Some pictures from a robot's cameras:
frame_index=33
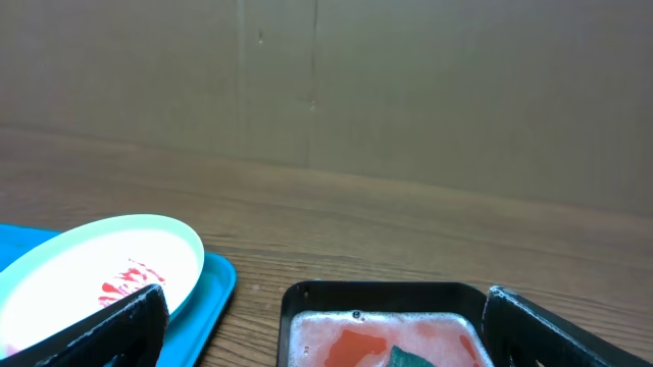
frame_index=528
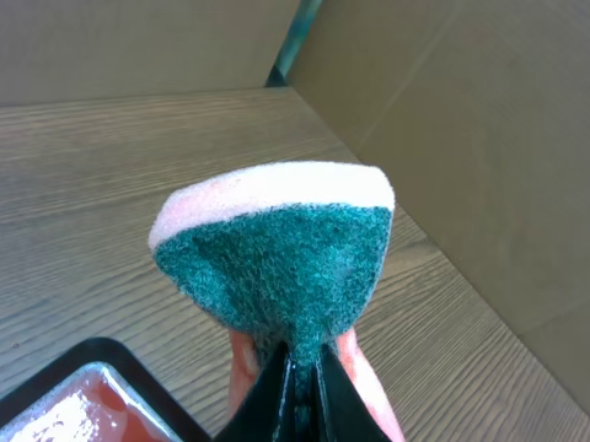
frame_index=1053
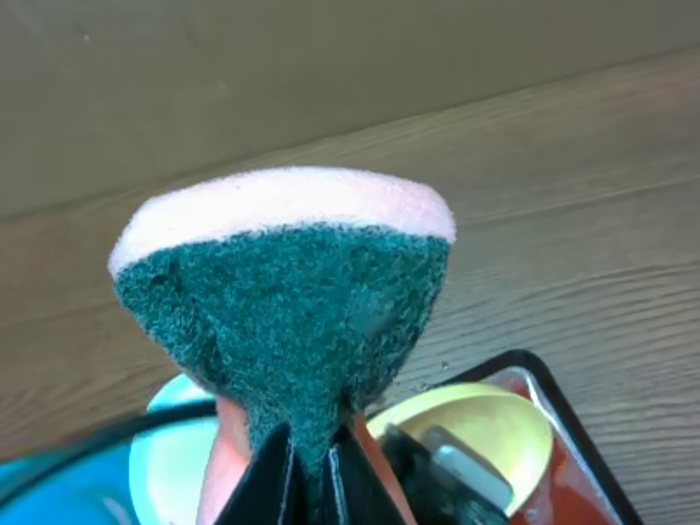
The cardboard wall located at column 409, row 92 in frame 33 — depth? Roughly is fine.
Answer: The cardboard wall located at column 409, row 92 in frame 33 sits about 56 centimeters away.
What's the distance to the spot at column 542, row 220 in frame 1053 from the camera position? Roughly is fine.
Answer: Roughly 62 centimeters from the viewpoint.
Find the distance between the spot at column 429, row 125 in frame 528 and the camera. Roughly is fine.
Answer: Roughly 58 centimeters from the viewpoint.
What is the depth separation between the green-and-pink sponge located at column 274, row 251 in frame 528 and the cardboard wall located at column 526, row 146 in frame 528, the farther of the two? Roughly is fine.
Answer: The cardboard wall located at column 526, row 146 in frame 528 sits 41 centimeters further back.
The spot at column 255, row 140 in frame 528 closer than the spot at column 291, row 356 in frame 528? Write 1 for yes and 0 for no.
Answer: 0
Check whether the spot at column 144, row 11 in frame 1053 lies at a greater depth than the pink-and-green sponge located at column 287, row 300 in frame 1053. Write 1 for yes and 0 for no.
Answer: 1
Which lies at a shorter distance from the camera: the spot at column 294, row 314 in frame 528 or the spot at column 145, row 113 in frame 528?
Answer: the spot at column 294, row 314 in frame 528
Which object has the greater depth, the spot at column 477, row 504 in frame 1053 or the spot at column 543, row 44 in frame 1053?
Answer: The spot at column 543, row 44 in frame 1053 is further away.
